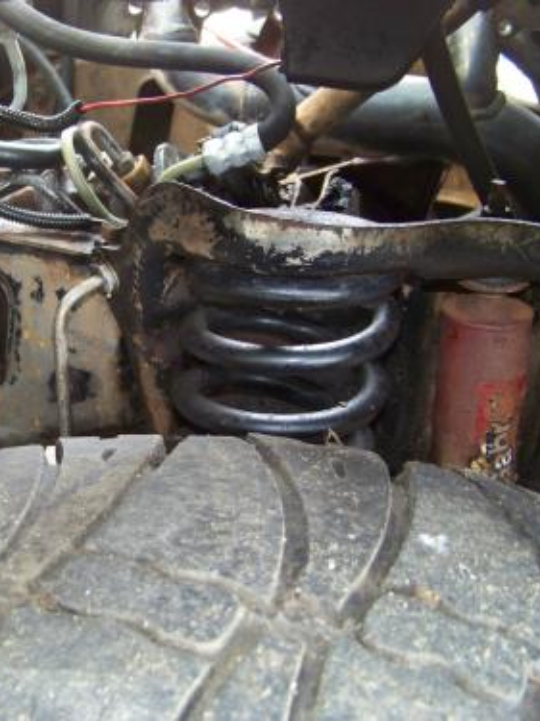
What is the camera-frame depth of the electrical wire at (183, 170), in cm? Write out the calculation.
Edge pixels: (157, 181), (203, 159)
Actual size across the view ≈ 3.6 cm
Size in pixels = √((203 - 157)² + (181 - 159)²) = 51 px
Focal length ≈ 1000 px
Depth = focal length · actual size / size in pixels = 1000 · 3.6 / 51 = 70.6 cm
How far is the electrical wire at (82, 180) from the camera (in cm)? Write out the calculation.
Edge pixels: (64, 129), (113, 228)
Actual size across the view ≈ 7.8 cm
Size in pixels = √((113 - 64)² + (228 - 129)²) = 110 px
Depth = focal length · actual size / size in pixels = 1000 · 7.8 / 110 = 70.9 cm
